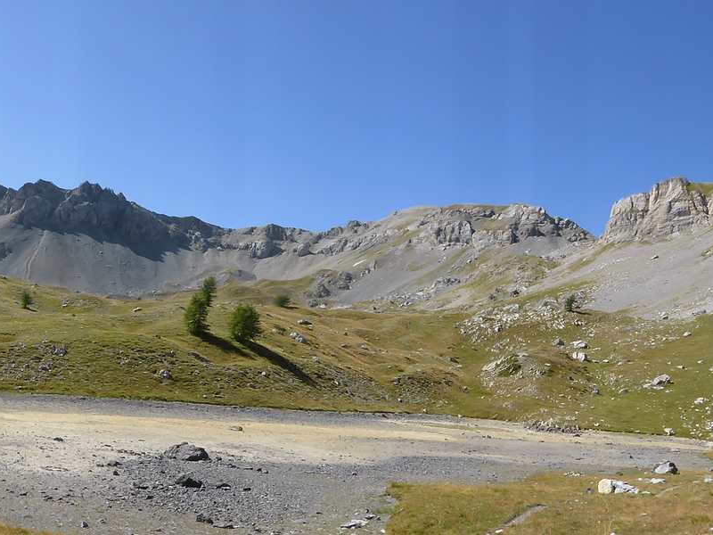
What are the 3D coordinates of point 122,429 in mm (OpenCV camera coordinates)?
(-16064, 11216, 53057)

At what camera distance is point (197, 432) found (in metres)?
55.1

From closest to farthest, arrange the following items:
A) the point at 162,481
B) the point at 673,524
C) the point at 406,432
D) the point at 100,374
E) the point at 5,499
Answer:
the point at 673,524, the point at 5,499, the point at 162,481, the point at 406,432, the point at 100,374

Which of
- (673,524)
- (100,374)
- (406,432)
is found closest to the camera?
(673,524)

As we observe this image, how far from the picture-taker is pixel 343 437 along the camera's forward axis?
5975 centimetres

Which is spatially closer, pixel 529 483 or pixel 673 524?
pixel 673 524

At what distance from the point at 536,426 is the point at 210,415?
109 ft

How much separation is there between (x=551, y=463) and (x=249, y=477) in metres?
22.0

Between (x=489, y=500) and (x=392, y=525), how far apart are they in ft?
17.8

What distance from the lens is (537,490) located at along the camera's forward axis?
35592mm

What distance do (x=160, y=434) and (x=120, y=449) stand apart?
831cm

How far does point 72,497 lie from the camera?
102 ft

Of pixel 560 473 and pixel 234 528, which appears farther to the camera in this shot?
pixel 560 473

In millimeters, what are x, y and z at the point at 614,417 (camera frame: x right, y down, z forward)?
(26949, 15588, 77217)

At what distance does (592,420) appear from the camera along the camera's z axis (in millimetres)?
76885

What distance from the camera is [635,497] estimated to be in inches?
1266

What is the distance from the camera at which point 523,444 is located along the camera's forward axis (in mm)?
61951

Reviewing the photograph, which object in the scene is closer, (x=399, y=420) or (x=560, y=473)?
(x=560, y=473)

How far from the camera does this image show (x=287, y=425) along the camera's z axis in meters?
65.2

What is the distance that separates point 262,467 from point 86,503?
42.1 feet

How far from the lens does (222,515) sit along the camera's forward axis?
30.6 m

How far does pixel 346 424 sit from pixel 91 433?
27.1 metres

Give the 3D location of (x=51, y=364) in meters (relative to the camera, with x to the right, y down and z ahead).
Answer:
(-31.74, 10.14, 80.51)
